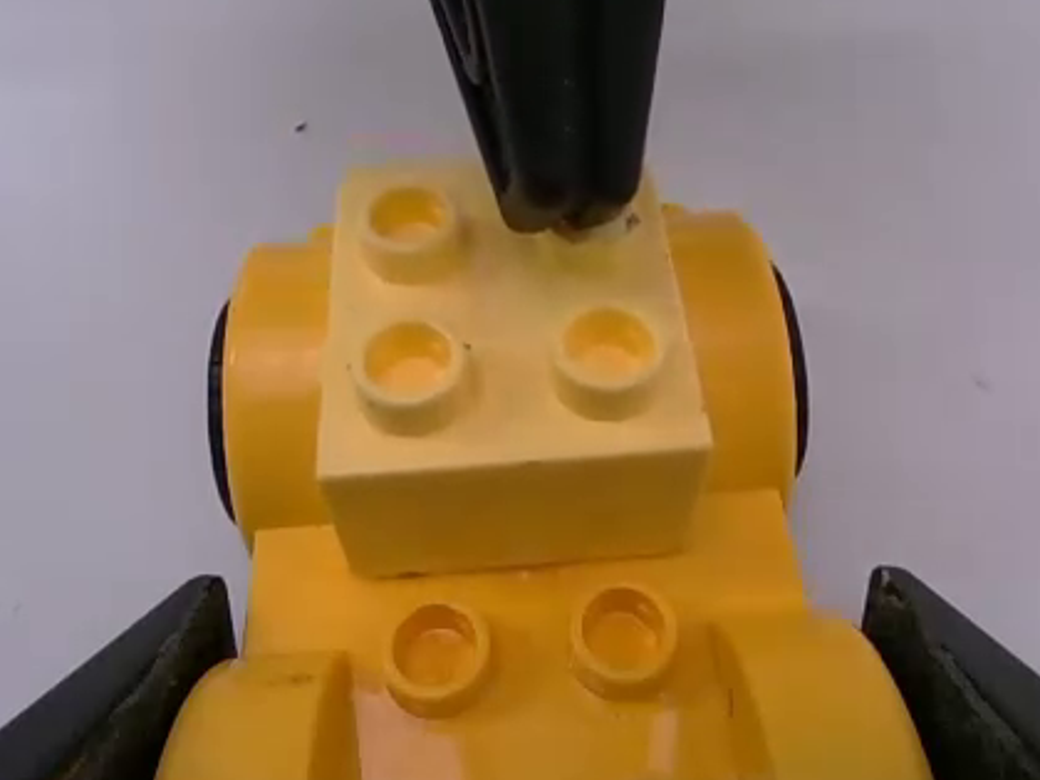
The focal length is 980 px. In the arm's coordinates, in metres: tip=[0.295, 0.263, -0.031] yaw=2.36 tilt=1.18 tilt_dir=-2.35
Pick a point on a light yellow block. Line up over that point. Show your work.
Light yellow block: at (508, 412)
Where the gripper would land: (554, 630)
Gap right in the picture: about -0.004 m
Gap up in the picture: about 0.008 m
Picture right, in the arm's axes = (cos(yaw), sin(yaw)) = (cos(2.36), sin(2.36)) = (-0.710, 0.704)
Picture up, in the arm's axes = (-sin(yaw), cos(yaw)) = (-0.704, -0.710)
Move = gap right * picture right + gap up * picture up = -0.004 * (-0.710, 0.704) + 0.008 * (-0.704, -0.710) = (-0.003, -0.008) m
Target = tip + move = (0.295, 0.263) + (-0.003, -0.008) = (0.292, 0.255) m
Length of the move = sqrt((-0.003)^2 + (-0.008)^2) = 0.009 m
Already lined up (within 0.02 m)? 0.009 < 0.02, so yes
